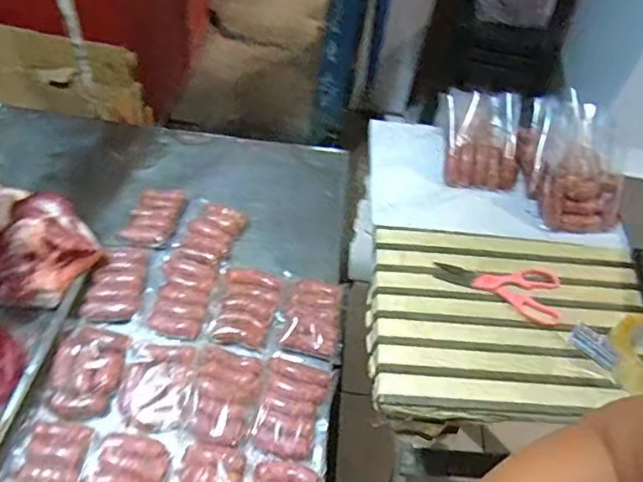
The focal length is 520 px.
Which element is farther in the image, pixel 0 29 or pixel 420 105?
pixel 420 105

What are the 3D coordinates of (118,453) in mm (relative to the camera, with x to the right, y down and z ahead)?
(-254, 266, 656)

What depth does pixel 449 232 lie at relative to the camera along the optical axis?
89.2 centimetres

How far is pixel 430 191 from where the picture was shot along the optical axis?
959 millimetres

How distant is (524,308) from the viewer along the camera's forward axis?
2.631 feet

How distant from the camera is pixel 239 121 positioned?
7.129ft

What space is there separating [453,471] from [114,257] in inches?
33.07

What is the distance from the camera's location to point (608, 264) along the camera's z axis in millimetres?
876

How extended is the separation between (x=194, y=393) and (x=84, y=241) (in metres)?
0.291

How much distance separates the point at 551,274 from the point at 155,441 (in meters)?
0.647

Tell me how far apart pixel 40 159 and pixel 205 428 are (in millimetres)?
627

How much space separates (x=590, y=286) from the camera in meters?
0.842

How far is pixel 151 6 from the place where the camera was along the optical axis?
1934 mm

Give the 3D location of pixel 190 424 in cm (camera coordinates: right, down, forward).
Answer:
(-17.2, 24.0, 68.6)

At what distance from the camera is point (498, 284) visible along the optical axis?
0.822 metres

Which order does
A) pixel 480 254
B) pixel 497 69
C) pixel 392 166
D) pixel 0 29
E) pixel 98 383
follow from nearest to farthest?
pixel 98 383, pixel 480 254, pixel 392 166, pixel 0 29, pixel 497 69

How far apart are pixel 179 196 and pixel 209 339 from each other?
293mm

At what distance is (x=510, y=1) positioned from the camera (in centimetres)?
185.5

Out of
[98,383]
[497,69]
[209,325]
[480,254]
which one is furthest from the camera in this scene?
[497,69]

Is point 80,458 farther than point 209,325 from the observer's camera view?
No

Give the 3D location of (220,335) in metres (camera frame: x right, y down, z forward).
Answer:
(-0.151, 0.141, 0.782)

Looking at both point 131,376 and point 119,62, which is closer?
point 131,376

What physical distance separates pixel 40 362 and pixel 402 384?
487 millimetres
